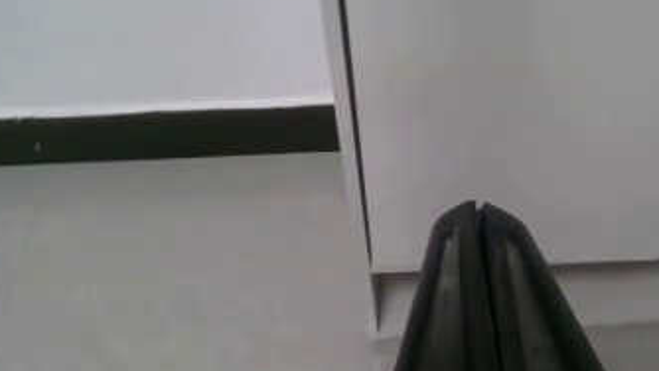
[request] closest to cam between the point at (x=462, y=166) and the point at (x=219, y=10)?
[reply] the point at (x=462, y=166)
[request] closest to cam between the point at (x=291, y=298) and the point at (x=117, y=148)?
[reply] the point at (x=291, y=298)
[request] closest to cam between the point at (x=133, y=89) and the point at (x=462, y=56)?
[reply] the point at (x=462, y=56)
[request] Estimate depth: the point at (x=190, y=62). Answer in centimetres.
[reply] 78.2 cm
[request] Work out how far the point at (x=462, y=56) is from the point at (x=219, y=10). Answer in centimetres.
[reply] 39.8 cm
